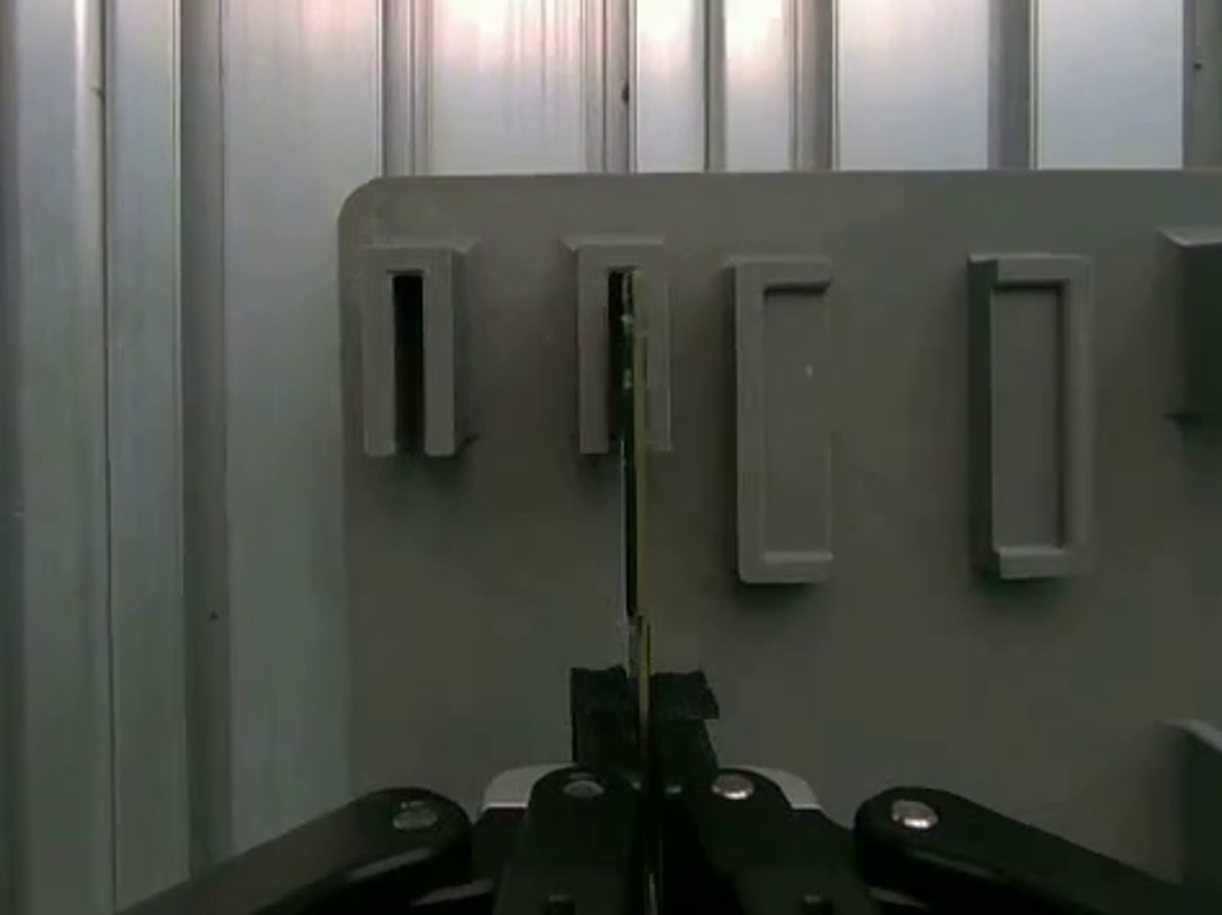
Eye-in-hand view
**Question:** I need the length of the grey holder block at pixel (1029, 300). Answer in cm. Answer in a sentence.
**Answer:** The span of the grey holder block at pixel (1029, 300) along its longest direction is 5.8 cm.

**Question:** Before I do anything, I need to know how wide the grey holder block at pixel (1029, 300) is. Answer in cm. Answer in a sentence.
**Answer:** The grey holder block at pixel (1029, 300) has a width of 2.1 cm.

